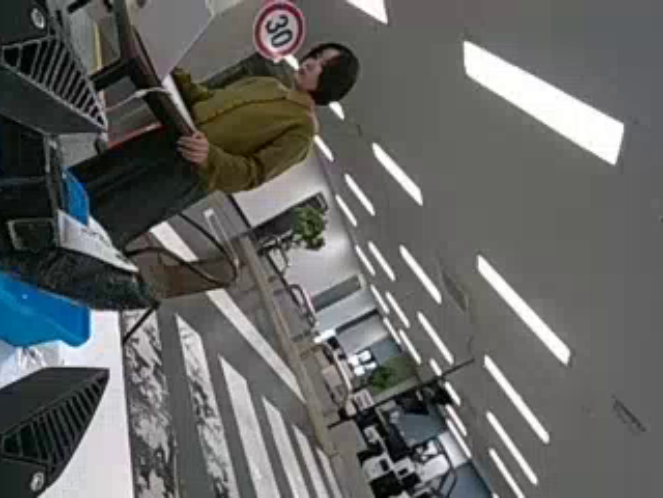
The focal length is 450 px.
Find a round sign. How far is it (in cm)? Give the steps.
Location: (280, 30)
Edge pixels: (255, 30), (303, 30)
Apparent size = 303 − 255 = 48 px
Physical size ≈ 41.4 cm
Depth = focal length × physical size ÷ apparent size = 450 × 41.4 ÷ 48 = 388.1 cm
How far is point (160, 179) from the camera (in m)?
1.61
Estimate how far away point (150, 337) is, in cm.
281.6
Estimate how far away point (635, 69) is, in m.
1.97
